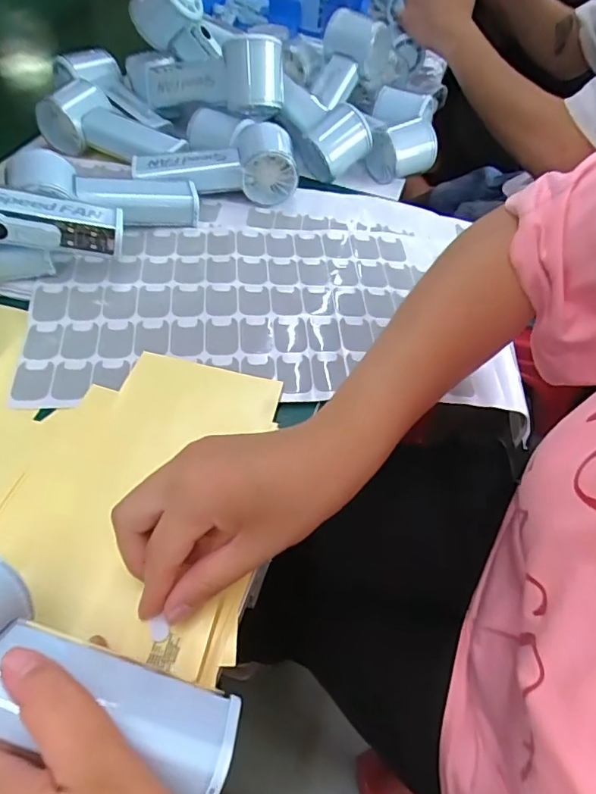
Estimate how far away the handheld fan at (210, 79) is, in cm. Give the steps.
Opposite edges: (146, 76), (282, 76)
Real span ≈ 14.0 cm
Span in pixels = 282 - 146 = 136 px
Focal length ≈ 510 px
Depth = focal length * real span / span in pixels = 510 * 14.0 / 136 = 52.5 cm
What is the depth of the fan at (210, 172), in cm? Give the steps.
Opposite edges: (134, 178), (288, 134)
Real span ≈ 15.4 cm
Span in pixels = sqrt((288 - 134)^2 + (178 - 134)^2) = 160 px
Depth = focal length * real span / span in pixels = 510 * 15.4 / 160 = 49.1 cm
